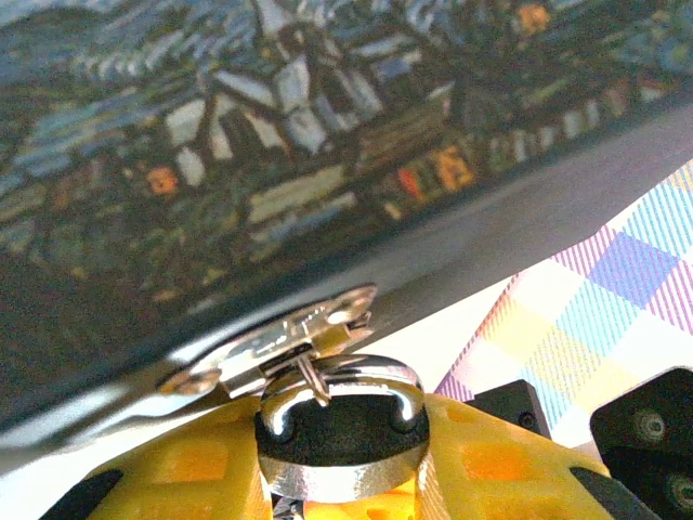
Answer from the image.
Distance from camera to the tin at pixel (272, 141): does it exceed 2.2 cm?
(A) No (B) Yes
B
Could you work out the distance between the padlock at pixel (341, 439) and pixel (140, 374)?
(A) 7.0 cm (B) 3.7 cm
B
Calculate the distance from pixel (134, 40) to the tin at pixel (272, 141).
2.1 cm
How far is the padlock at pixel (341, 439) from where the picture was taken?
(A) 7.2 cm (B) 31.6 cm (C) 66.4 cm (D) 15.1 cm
A
